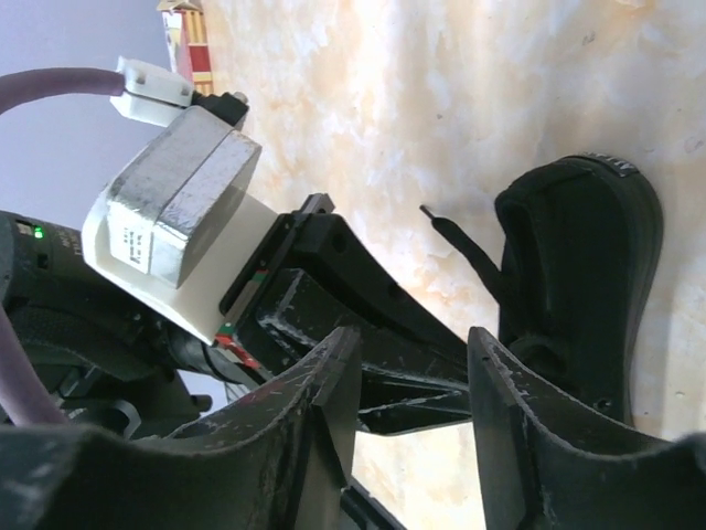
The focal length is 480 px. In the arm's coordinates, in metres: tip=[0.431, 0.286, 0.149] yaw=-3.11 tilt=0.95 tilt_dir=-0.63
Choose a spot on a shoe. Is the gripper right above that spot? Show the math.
Shoe: at (580, 218)
Spot straight below the gripper: (533, 283)
Offset right in the picture: about 0.009 m
Offset up in the picture: about 0.026 m
Picture right, in the arm's axes = (cos(yaw), sin(yaw)) = (cos(-3.11), sin(-3.11)) = (-1.000, -0.032)
Picture up, in the arm's axes = (-sin(yaw), cos(yaw)) = (0.032, -1.000)
Move = offset right * picture right + offset up * picture up = 0.009 * (-1.000, -0.032) + 0.026 * (0.032, -1.000) = (-0.008, -0.026) m
Target = tip + move = (0.431, 0.286) + (-0.008, -0.026) = (0.423, 0.260) m
Distance to move = sqrt((-0.008)^2 + (-0.026)^2) = 0.027 m
Lined up (within 0.02 m)? 0.027 >= 0.02, so no
